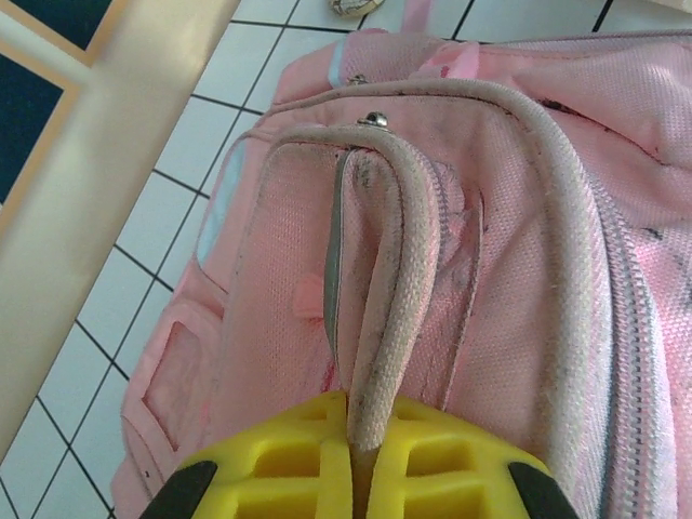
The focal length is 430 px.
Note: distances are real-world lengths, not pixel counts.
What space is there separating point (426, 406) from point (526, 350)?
22mm

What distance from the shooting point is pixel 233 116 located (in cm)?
45.5

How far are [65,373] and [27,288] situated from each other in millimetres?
105

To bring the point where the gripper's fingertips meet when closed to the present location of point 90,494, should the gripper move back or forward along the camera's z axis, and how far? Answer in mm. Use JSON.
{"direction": "forward", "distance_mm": 317}

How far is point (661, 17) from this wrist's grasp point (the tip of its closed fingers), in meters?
0.323

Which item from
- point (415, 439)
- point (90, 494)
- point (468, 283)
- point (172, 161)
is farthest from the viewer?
point (172, 161)

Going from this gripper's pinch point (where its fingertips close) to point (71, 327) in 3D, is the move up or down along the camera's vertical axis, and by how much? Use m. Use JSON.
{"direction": "down", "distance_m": 0.043}

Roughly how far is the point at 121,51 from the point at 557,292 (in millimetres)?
503

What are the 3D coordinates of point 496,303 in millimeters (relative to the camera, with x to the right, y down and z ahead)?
(32, 9, 89)

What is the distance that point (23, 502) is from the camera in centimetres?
45.9

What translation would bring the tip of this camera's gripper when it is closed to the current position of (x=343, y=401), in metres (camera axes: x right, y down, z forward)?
(-0.002, -0.006, -0.007)

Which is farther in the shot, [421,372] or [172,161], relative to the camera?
[172,161]

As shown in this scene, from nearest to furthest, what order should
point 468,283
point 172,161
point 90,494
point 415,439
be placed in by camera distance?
point 415,439 < point 468,283 < point 90,494 < point 172,161

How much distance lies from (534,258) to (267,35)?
18.35 inches

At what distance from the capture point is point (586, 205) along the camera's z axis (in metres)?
0.087

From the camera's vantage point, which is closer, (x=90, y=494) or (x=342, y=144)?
(x=342, y=144)

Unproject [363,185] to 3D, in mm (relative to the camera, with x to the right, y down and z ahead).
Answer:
(4, -17, 93)

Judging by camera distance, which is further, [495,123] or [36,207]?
[36,207]

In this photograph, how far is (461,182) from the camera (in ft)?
0.343

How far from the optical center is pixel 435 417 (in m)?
0.079

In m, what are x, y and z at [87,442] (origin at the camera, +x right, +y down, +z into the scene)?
(-0.263, 0.185, 0.434)

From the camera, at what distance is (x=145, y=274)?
45.9 centimetres

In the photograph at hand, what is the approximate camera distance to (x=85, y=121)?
1.447 feet

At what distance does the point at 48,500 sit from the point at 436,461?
1.754 feet

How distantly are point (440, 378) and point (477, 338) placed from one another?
1.1 centimetres

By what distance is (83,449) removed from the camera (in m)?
0.433

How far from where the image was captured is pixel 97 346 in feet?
1.532
